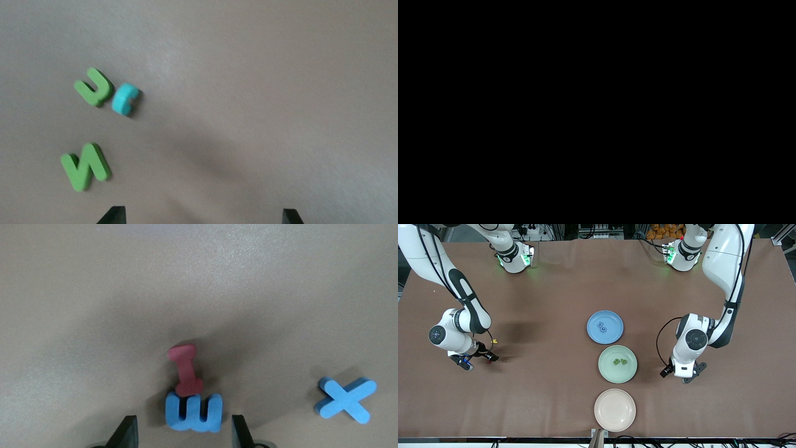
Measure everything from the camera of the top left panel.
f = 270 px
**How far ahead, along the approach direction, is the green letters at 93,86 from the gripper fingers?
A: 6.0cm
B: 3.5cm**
A

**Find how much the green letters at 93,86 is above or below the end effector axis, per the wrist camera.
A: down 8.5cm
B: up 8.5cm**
B

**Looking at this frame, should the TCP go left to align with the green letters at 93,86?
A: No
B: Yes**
B

